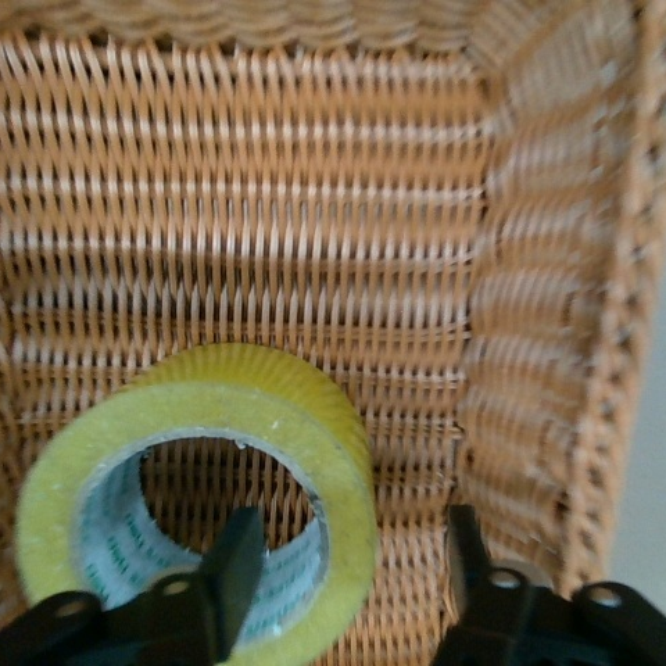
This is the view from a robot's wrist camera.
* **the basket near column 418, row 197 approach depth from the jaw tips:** 1.3 inches.
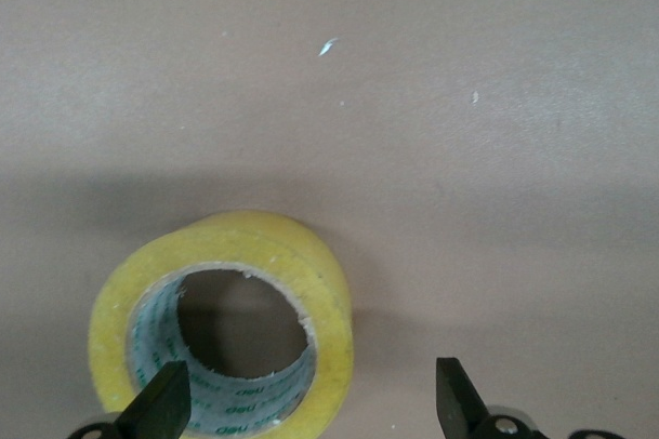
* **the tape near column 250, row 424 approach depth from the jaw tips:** 0.7 inches.
